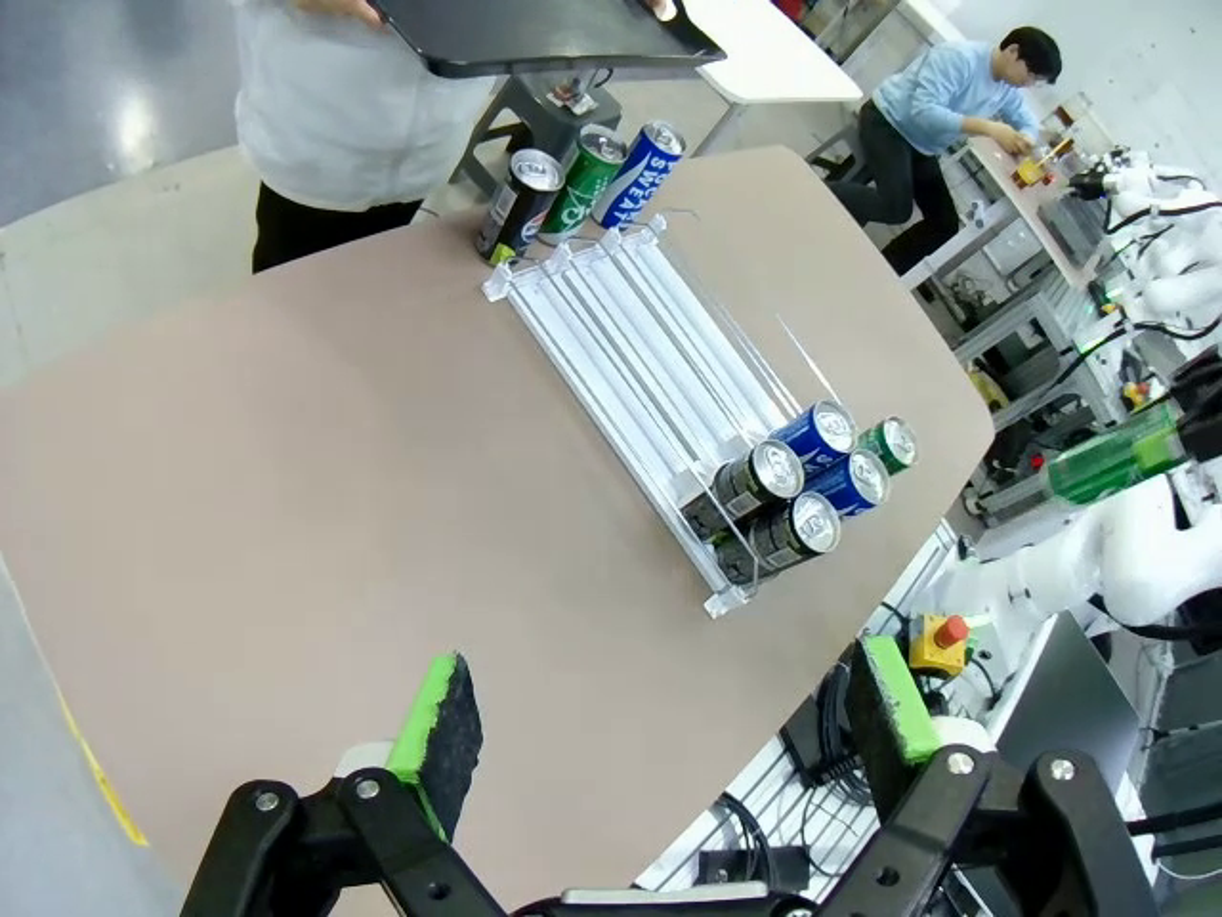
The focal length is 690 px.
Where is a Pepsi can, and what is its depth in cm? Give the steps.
Position in the image: (821, 434)
Edge pixels: (802, 414), (835, 463)
Span in pixels = √((835 − 802)² + (463 − 414)²) = 59 px
True span ≈ 5.1 cm
Distance = focal length × true span ÷ span in pixels = 690 × 5.1 ÷ 59 = 59.6 cm
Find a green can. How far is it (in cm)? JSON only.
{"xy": [600, 151], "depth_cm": 60.0}
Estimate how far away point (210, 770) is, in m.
0.384
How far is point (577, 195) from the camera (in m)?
0.638
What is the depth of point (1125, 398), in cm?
195.8
